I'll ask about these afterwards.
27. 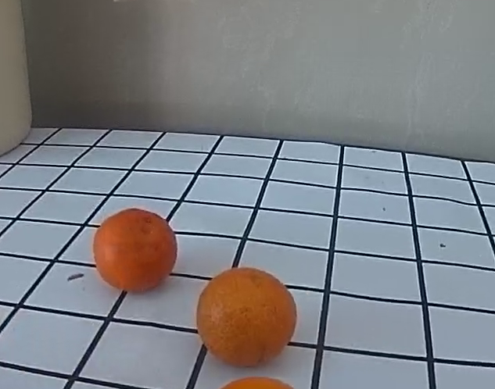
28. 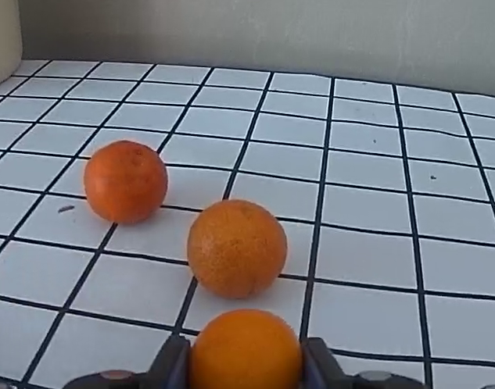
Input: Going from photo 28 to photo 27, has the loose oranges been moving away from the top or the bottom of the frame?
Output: The top.
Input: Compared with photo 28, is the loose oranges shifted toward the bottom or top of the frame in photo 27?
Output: Bottom.
